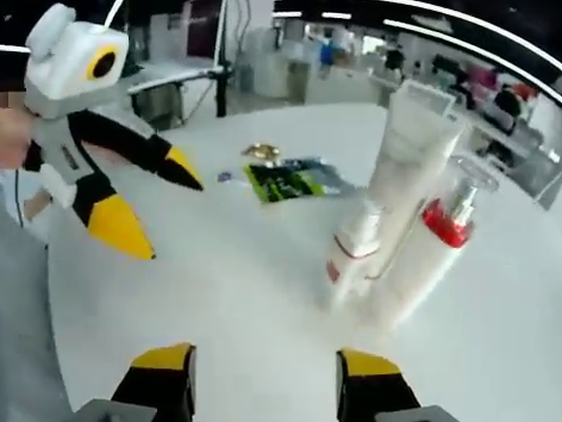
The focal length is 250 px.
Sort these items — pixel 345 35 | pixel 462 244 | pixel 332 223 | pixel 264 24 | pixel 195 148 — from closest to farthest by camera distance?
pixel 462 244 → pixel 332 223 → pixel 195 148 → pixel 345 35 → pixel 264 24

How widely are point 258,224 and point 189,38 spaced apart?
0.732 meters

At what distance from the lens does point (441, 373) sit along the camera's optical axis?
16.8cm

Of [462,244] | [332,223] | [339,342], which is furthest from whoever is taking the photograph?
[332,223]

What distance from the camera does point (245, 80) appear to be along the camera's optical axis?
3.684 m

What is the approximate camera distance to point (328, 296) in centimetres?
23.4

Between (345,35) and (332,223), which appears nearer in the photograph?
(332,223)

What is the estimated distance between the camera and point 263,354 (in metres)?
0.184

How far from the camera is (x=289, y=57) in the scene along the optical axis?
2.985m

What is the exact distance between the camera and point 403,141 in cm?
16.0

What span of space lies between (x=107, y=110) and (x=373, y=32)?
4.728 m

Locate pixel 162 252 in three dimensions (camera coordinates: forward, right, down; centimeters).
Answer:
(26.0, -13.4, 4.5)

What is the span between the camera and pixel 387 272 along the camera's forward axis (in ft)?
0.647

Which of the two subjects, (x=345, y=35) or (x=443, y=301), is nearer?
(x=443, y=301)

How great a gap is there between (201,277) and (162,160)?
0.123 meters

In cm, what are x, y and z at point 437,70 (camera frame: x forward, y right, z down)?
(300.0, 249.5, -228.6)

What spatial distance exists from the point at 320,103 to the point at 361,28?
224.6cm

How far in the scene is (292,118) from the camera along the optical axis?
67.2 cm

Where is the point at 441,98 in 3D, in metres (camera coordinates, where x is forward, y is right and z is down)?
(1.369, 1.108, -0.804)

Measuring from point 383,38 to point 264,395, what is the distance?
477.3 cm

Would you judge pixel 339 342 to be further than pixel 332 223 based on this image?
No

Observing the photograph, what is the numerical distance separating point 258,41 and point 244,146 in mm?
3650

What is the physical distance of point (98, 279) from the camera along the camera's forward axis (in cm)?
21.7
